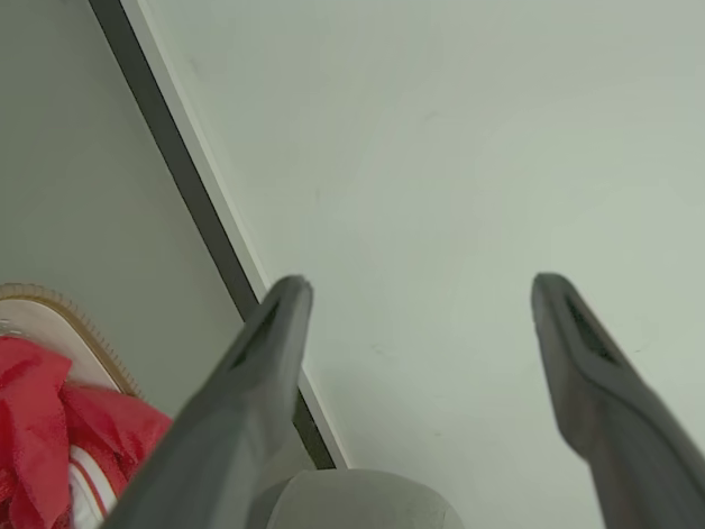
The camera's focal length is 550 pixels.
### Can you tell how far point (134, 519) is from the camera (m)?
0.065 m

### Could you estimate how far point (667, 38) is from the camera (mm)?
552 mm

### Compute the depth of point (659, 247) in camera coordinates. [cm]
68.0 cm

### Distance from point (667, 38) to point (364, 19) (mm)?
338 mm

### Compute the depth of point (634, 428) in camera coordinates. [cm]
7.0 cm

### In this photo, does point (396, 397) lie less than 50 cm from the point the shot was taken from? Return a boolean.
false

